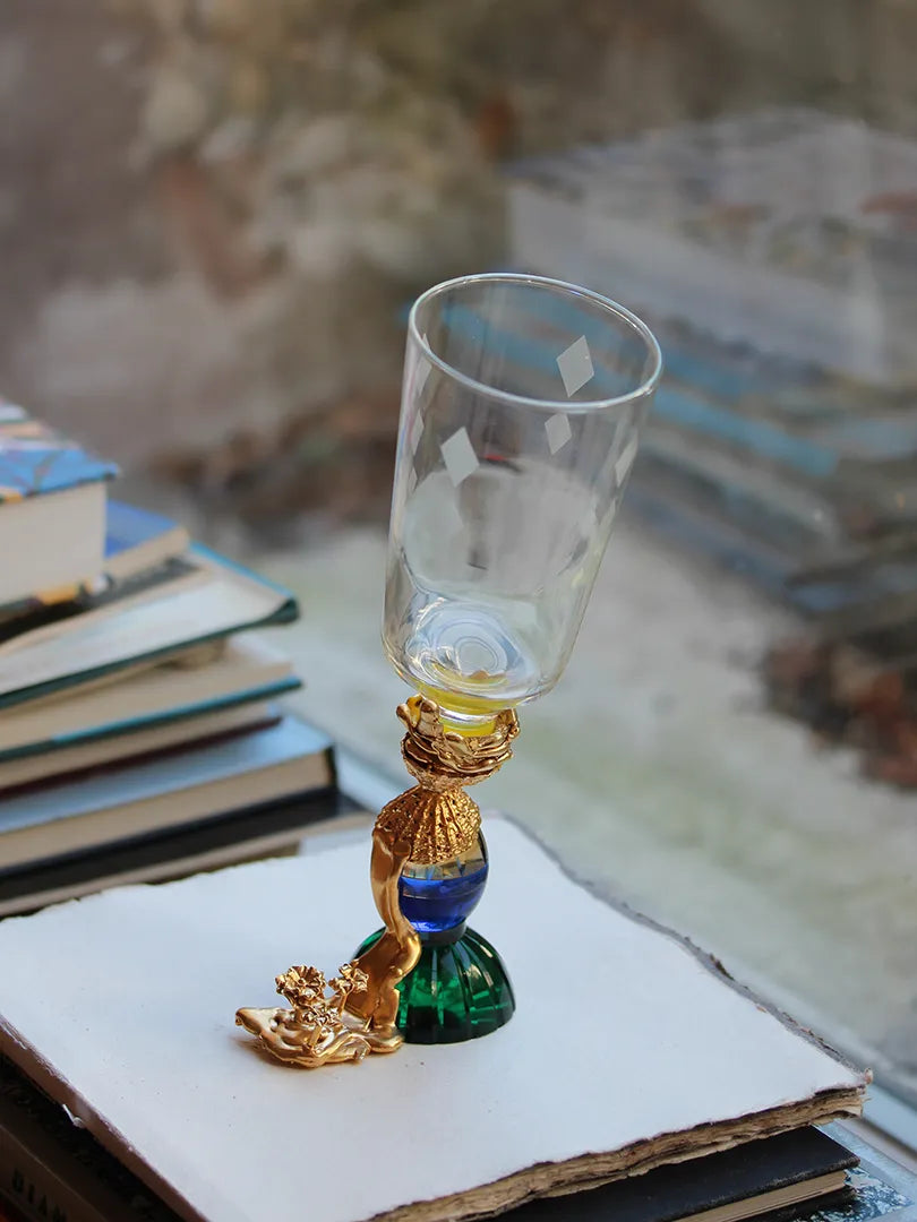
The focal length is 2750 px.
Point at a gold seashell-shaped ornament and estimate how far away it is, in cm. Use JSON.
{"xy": [431, 824], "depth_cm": 75.3}
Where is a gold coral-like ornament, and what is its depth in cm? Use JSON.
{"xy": [397, 945], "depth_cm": 75.9}
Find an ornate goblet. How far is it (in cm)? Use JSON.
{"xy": [478, 610], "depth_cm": 74.7}
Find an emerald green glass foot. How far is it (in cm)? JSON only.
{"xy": [454, 991], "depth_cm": 77.3}
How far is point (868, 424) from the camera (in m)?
1.10
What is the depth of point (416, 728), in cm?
74.9
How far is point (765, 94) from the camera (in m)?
1.11
